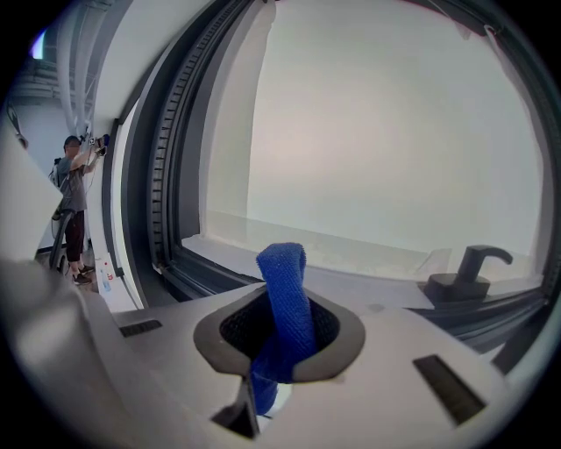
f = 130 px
### Is it the case that the blue cloth near 285,293 lies farther from the camera than the surface at 273,205? Yes or no?
No

### The surface at 200,163 is how far from the camera, in millimetres? Digits only.
180

### what depth is the surface at 166,151 at
I need it in millimetres. Digits only.
134

### Range to the surface at 387,139, in millimetres? Digits only.
109

